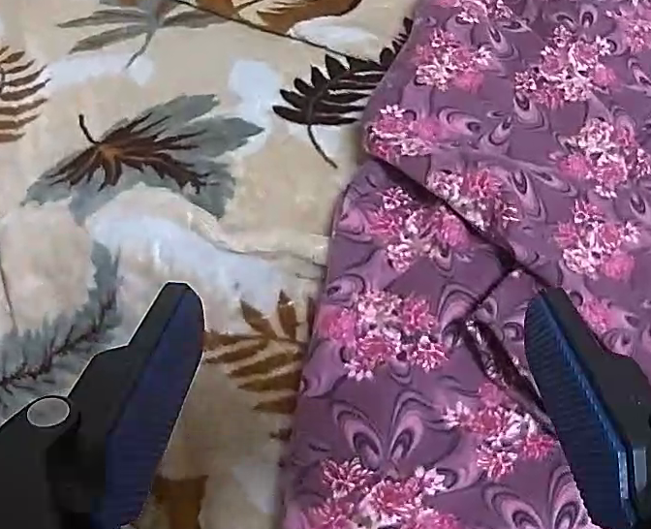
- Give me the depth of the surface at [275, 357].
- Approx. 0.326 metres.
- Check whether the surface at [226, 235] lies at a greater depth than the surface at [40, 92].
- No.
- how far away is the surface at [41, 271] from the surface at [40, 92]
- Approx. 0.186 metres.
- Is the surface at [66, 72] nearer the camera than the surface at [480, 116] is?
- No.
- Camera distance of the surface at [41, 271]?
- Approx. 0.347 metres.
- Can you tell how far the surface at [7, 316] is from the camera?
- Approx. 0.324 metres.
